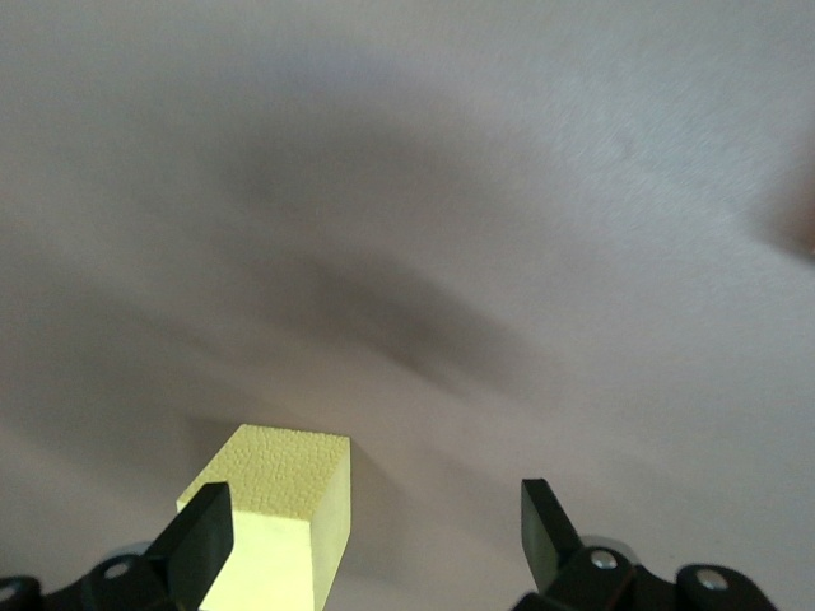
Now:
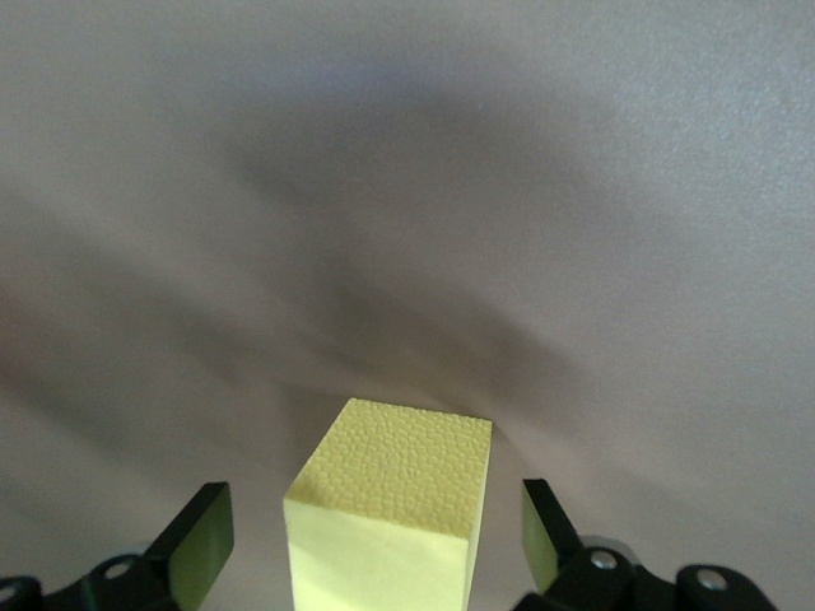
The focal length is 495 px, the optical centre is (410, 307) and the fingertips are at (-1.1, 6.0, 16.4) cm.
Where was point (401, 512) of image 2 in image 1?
[264, 506]
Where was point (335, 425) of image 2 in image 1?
[226, 446]
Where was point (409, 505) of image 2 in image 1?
[271, 501]
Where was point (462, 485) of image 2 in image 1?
[314, 484]
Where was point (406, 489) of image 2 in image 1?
[272, 489]
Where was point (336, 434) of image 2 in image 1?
[226, 452]
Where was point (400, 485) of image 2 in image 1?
[268, 487]
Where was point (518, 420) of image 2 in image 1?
[371, 436]
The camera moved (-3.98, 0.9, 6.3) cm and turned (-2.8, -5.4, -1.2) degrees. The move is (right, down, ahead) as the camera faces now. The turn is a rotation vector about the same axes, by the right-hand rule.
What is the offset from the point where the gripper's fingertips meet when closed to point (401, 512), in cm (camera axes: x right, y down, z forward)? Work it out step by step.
Match in image 1: (264, 506)
Lens distortion: small
Corrected for the turn = (264, 506) rotated by (2.8, 5.4, 1.2) degrees = (312, 472)
Shift in x = 312 − 401 = -89 px
Pixels from centre = 312 − 410 = -98 px
Depth = (focal length × move right − pixels from centre × move ahead) / shift = (495 × (-3.98) − (-98) × 6.3) / (-89) = (-1970.1 − (-617.4)) / (-89) = -1352.7 / (-89) = 15.2 cm
Right of the camera = (x − centre x) × depth / focal length = (401 − 410) × 15.2 / 495 = -0.3 cm
Down from the camera = (y − centre y) × depth / focal length = (512 − 307) × 15.2 / 495 = 6.3 cm
From the fingertips = (right, down, depth) − fingertips = (-0.3, 6.3, 15.2) − (-1.1, 6.0, 16.4) = (0.8, 0.3, -1.2) cm
Would the fingertips close on that exact spot? yes
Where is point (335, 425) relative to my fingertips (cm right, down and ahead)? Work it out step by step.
Match in image 1: (226, 446)
Lens distortion: small
Corrected for the turn = (226, 446) rotated by (2.8, 5.4, 1.2) degrees = (277, 413)
Shift in x = 277 − 335 = -58 px
Pixels from centre = 277 − 410 = -133 px
Depth = (focal length × move right − pixels from centre × move ahead) / shift = (495 × (-3.98) − (-133) × 6.3) / (-58) = (-1970.1 − (-837.9)) / (-58) = -1132.2 / (-58) = 19.5 cm
Right of the camera = (x − centre x) × depth / focal length = (335 − 410) × 19.5 / 495 = -3.0 cm
Down from the camera = (y − centre y) × depth / focal length = (425 − 307) × 19.5 / 495 = 4.6 cm
From the fingertips = (right, down, depth) − fingertips = (-3.0, 4.6, 19.5) − (-1.1, 6.0, 16.4) = (-1.9, -1.4, 3.1) cm
Would the fingertips close on that exact spot? no
